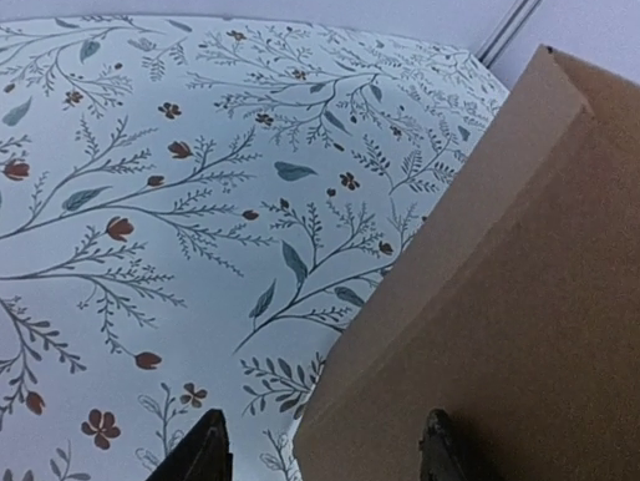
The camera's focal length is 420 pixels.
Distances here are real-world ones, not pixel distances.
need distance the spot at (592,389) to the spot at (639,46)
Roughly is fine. about 75 cm
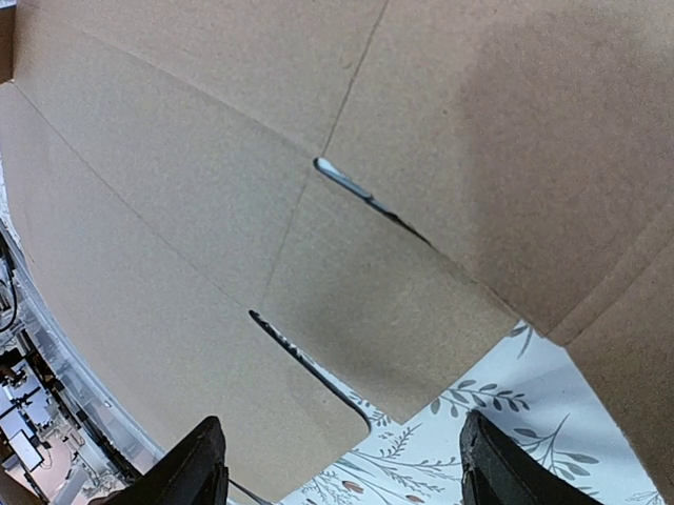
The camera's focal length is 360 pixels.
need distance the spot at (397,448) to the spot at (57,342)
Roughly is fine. about 51 cm
